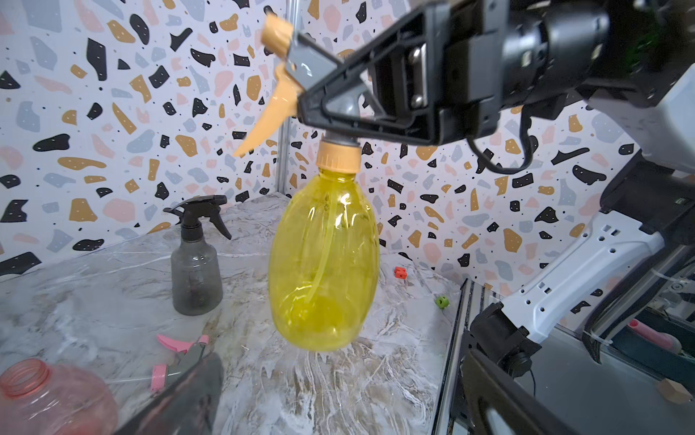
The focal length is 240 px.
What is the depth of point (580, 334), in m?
0.591
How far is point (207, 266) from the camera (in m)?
0.413
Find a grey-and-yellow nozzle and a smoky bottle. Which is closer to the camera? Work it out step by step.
Grey-and-yellow nozzle: pixel (301, 71), depth ≈ 13.1 cm
Smoky bottle: pixel (196, 263), depth ≈ 39.6 cm
Compare the depths: 13.1 < 39.6
Closer: grey-and-yellow nozzle
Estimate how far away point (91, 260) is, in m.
0.487
